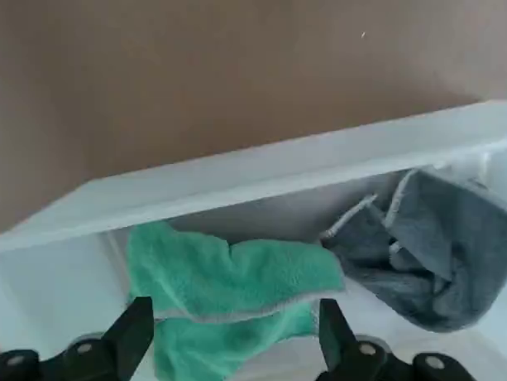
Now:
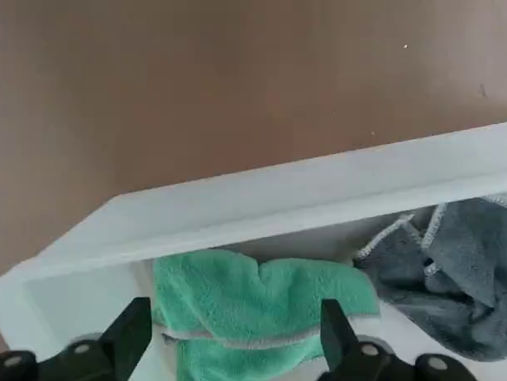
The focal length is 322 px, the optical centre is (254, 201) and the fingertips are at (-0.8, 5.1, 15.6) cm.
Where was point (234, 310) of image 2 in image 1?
[205, 288]
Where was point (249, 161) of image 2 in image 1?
[219, 145]
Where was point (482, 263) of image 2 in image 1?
[440, 240]
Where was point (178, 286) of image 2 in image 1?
[151, 267]
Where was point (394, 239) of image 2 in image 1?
[359, 220]
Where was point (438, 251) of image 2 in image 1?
[400, 229]
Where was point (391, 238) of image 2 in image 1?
[356, 219]
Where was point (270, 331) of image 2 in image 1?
[239, 306]
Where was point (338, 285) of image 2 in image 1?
[306, 263]
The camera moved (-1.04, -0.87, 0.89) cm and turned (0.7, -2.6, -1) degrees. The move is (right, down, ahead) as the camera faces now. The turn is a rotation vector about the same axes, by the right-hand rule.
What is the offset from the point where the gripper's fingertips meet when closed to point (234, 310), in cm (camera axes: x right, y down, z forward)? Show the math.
Match in image 1: (205, 288)
Lens distortion: small
Corrected for the turn = (205, 288) rotated by (-0.7, 2.6, 1) degrees = (218, 291)
Shift in y = 291 - 310 = -19 px
Pixels from centre = 291 - 201 = 90 px
Depth = (focal length · move down - pixels from centre · move ahead) / shift = (322 · (-0.87) - 90 · 0.89) / (-19) = (-280.14 - 80.1) / (-19) = -360.24 / (-19) = 19.0 cm
Right of the camera = (x - centre x) · depth / focal length = (234 - 254) · 19.0 / 322 = -1.2 cm
Down from the camera = (y - centre y) · depth / focal length = (310 - 201) · 19.0 / 322 = 6.4 cm
From the fingertips = (right, down, depth) - fingertips = (-1.2, 6.4, 19.0) - (-0.8, 5.1, 15.6) = (-0.4, 1.3, 3.4) cm
Is that point where the fingertips would close? no
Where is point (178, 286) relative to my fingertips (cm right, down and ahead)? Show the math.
Match in image 1: (151, 267)
Lens distortion: small
Corrected for the turn = (151, 267) rotated by (-0.7, 2.6, 1) degrees = (165, 269)
Shift in y = 269 - 286 = -17 px
Pixels from centre = 269 - 201 = 68 px
Depth = (focal length · move down - pixels from centre · move ahead) / shift = (322 · (-0.87) - 68 · 0.89) / (-17) = (-280.14 - 60.52) / (-17) = -340.66 / (-17) = 20.0 cm
Right of the camera = (x - centre x) · depth / focal length = (178 - 254) · 20.0 / 322 = -4.7 cm
Down from the camera = (y - centre y) · depth / focal length = (286 - 201) · 20.0 / 322 = 5.3 cm
From the fingertips = (right, down, depth) - fingertips = (-4.7, 5.3, 20.0) - (-0.8, 5.1, 15.6) = (-3.9, 0.2, 4.4) cm
Is that point where the fingertips would close? no
